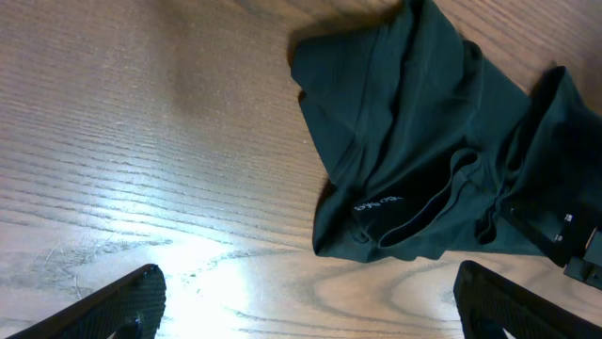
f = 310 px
Measure how far the surface at (126, 199) and the surface at (568, 211) are from each other.
about 14.6 inches
What distance separates the surface at (568, 211) from the camera?
about 10.6 inches
Say the depth of the surface at (114, 165).
about 8.5 inches
In this picture, how far from the camera is the surface at (324, 157)?
about 10.6 inches
For the log: distance between the surface at (583, 88) and the surface at (276, 279)?
about 16.9 inches
